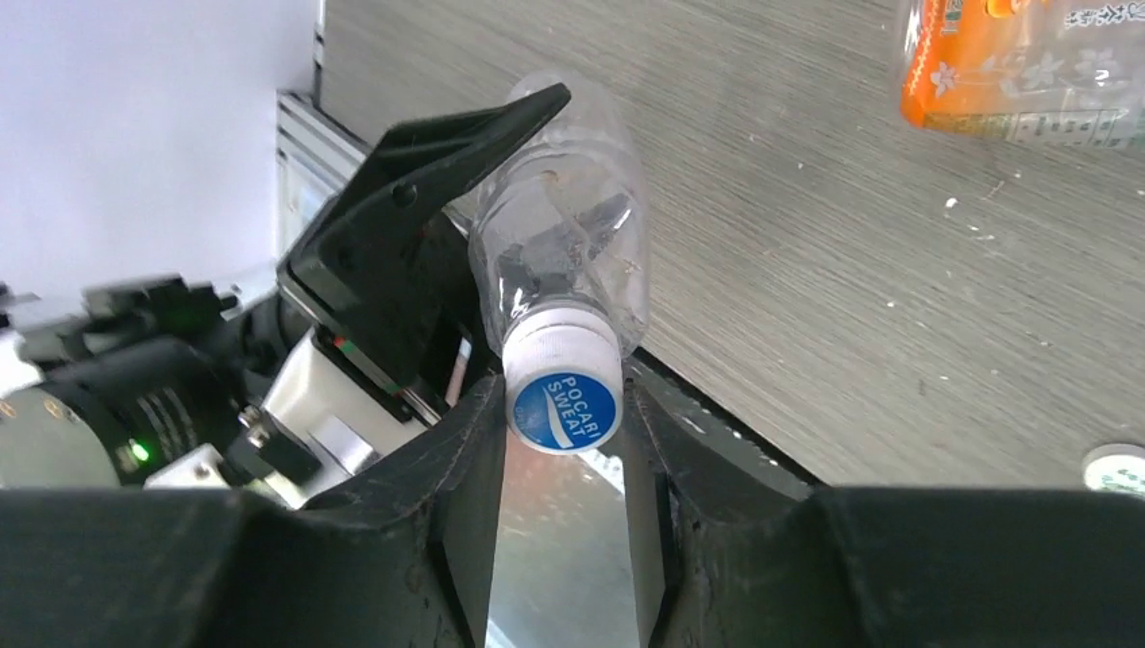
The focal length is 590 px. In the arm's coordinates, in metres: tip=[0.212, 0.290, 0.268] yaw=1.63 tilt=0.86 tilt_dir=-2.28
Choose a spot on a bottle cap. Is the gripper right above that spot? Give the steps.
Bottle cap: pixel (562, 344)
Where the gripper would land: (563, 391)
Offset right in the picture ≈ 0.003 m
Offset up in the picture ≈ 0.014 m
Picture right, in the arm's axes = (cos(yaw), sin(yaw)) = (cos(1.63), sin(1.63)) = (-0.059, 0.998)
Picture up, in the arm's axes = (-sin(yaw), cos(yaw)) = (-0.998, -0.059)
Move = offset right * picture right + offset up * picture up = 0.003 * (-0.059, 0.998) + 0.014 * (-0.998, -0.059) = (-0.014, 0.002) m
Target = tip + move = (0.212, 0.290) + (-0.014, 0.002) = (0.198, 0.292) m
Length of the move = sqrt((-0.014)^2 + 0.002^2) = 0.014 m
Lined up (within 0.02 m)? 0.014 < 0.02, so yes
